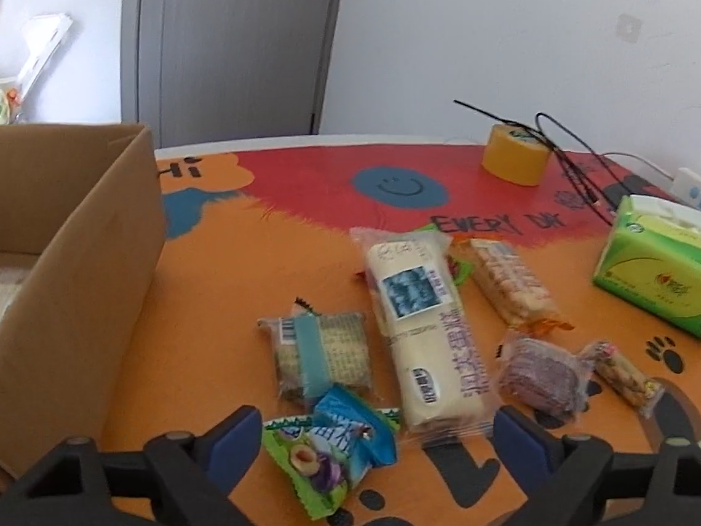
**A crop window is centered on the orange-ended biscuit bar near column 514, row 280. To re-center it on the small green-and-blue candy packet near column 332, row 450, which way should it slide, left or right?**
left

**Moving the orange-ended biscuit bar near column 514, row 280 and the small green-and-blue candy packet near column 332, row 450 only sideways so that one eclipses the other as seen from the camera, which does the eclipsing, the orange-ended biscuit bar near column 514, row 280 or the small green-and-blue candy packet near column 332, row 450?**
the small green-and-blue candy packet

